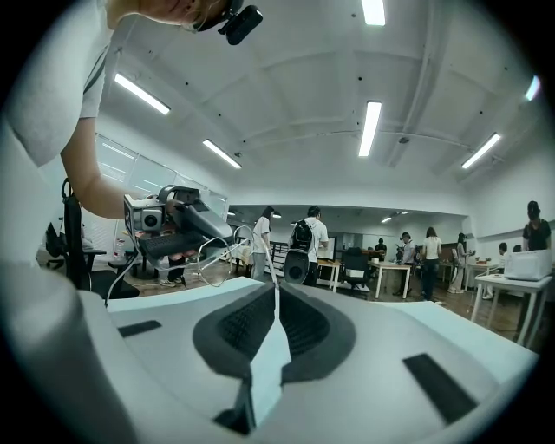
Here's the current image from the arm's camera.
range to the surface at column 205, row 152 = 4.0 metres
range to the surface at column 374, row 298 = 2.0 metres
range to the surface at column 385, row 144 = 2.4 metres
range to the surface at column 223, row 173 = 4.9 metres
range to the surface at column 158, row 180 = 2.9 metres
